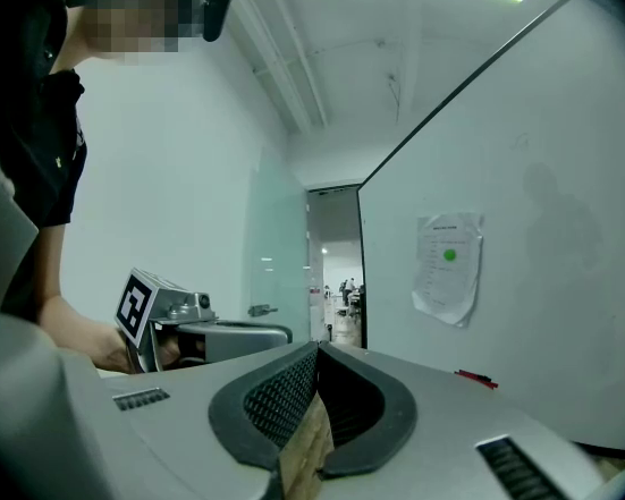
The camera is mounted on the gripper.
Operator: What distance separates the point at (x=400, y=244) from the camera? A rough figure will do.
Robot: 58 centimeters.
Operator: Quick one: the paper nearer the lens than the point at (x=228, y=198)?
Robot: Yes.
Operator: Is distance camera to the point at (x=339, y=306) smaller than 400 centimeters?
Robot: Yes.
